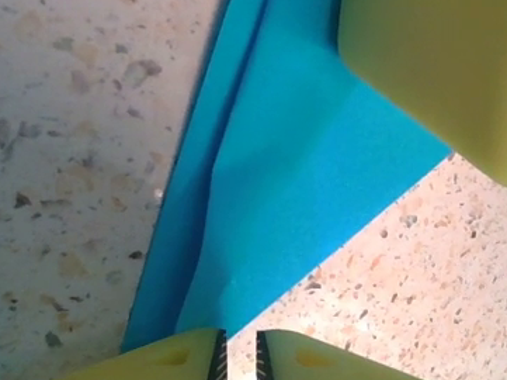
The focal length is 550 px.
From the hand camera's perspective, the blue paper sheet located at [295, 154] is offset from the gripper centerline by 2.8 cm up.
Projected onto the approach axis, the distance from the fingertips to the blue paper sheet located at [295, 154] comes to 2.1 cm.
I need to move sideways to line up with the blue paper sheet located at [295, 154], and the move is 0.9 cm to the right.
